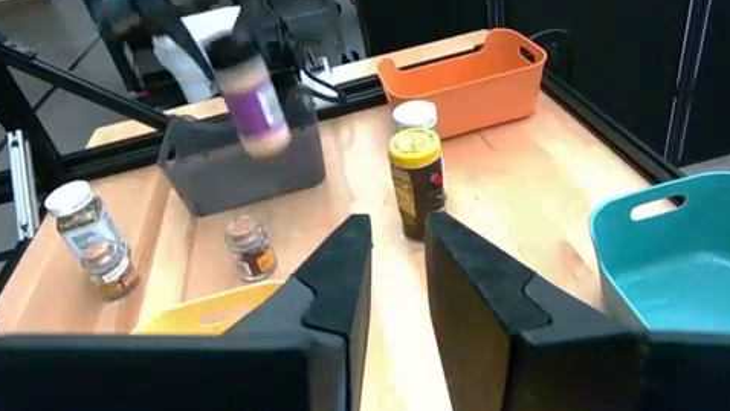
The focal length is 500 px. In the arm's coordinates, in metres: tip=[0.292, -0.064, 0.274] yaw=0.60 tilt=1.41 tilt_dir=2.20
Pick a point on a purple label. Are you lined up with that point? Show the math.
Purple label: at (254, 101)
Spot straight below the gripper: below the picture
Offset right in the picture ~ -0.115 m
Offset up in the picture ~ 0.306 m
Picture right, in the arm's axes = (cos(yaw), sin(yaw)) = (cos(0.60), sin(0.60)) = (0.825, 0.565)
Picture up, in the arm's axes = (-sin(yaw), cos(yaw)) = (-0.565, 0.825)
Move = offset right * picture right + offset up * picture up = -0.115 * (0.825, 0.565) + 0.306 * (-0.565, 0.825) = (-0.268, 0.187) m
Goal = tip + move = (0.292, -0.064) + (-0.268, 0.187) = (0.024, 0.123) m
Distance to move = sqrt((-0.268)**2 + 0.187**2) = 0.327 m
Lined up (within 0.02 m)? 0.327 >= 0.02, so no
